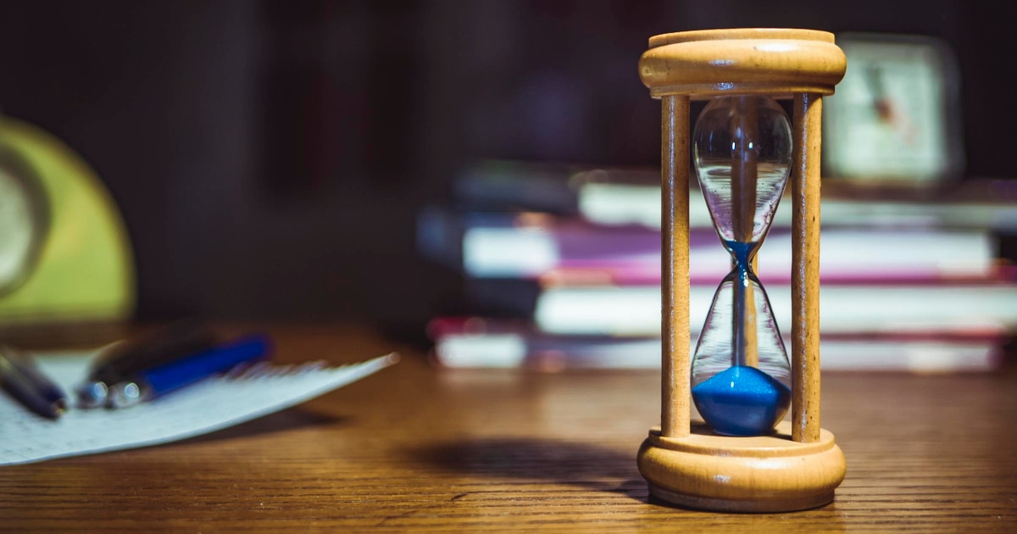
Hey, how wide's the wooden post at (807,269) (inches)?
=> 0.3 in
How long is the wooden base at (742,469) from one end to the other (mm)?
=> 50 mm
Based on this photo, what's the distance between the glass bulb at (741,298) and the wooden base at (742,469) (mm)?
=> 55 mm
